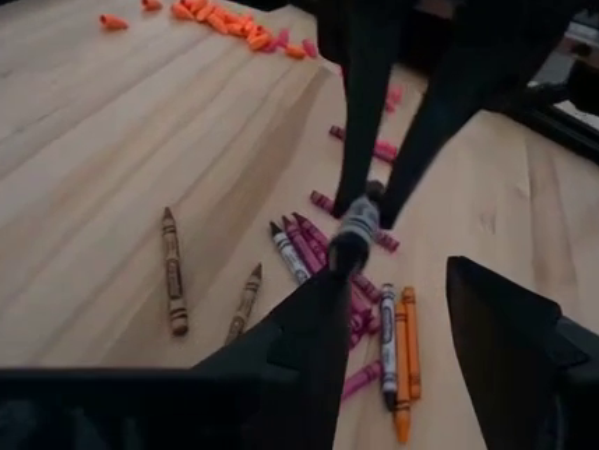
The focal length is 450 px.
> If the hand keeps moving straight where it points, how far until the fingertips are level with the brown crayon at (x=178, y=315)?
12.1 cm
> Tell me if the brown crayon at (x=178, y=315) is further right than the fingers.
no
